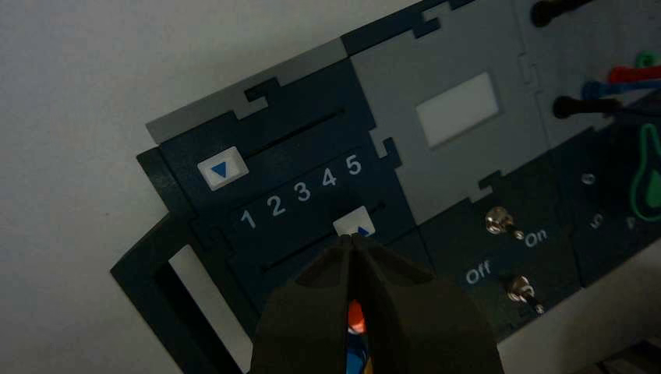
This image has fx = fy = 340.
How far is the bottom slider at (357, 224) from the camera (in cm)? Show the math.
Actual size ≈ 1.8 cm
Endpoints: (338, 234), (370, 218)
Size in pixels = sqrt((370 - 338)^2 + (234 - 218)^2) = 36 px
Distance = focal length * actual size / size in pixels = 340 * 1.8 / 36 = 17.0 cm
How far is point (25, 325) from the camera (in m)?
0.163
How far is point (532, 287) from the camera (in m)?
0.225
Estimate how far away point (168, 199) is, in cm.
15.5
